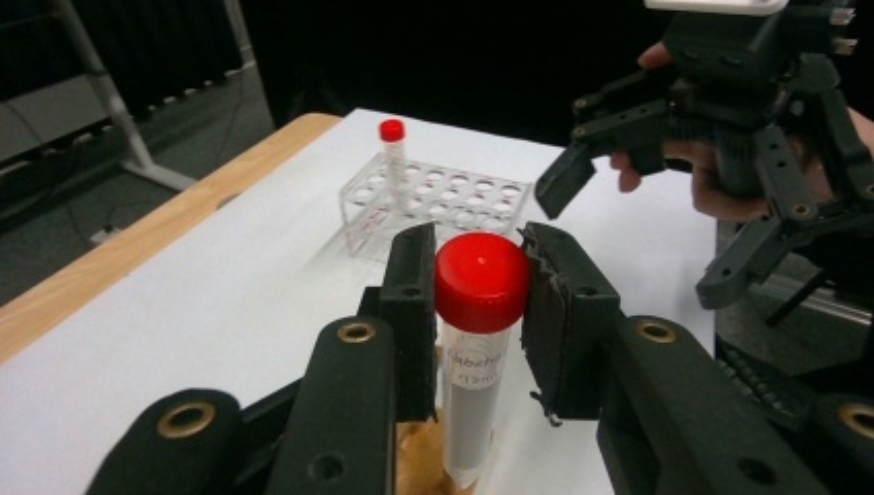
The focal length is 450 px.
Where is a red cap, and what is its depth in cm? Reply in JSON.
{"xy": [481, 273], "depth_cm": 8.5}
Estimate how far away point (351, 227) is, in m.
0.42
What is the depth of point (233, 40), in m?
2.46
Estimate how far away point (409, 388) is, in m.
0.08
